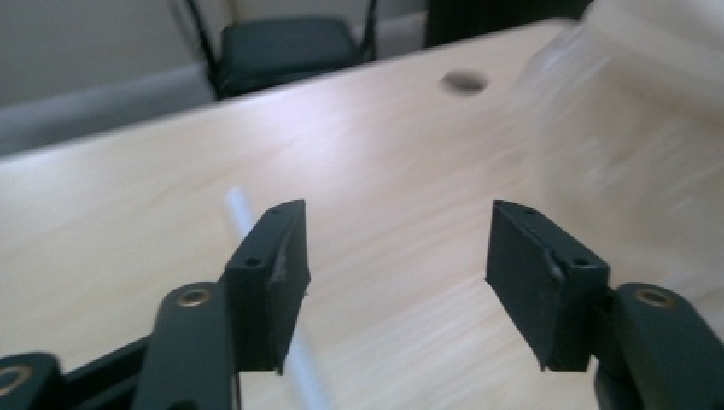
(1) How far away does the point at x=511, y=221 sit from the point where this was shot?
Solution: Around 3.5 inches
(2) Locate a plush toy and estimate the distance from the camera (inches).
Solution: Not visible
(3) camera to the point at x=169, y=125 distance pls
Solution: Around 13.7 inches
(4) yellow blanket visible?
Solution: No
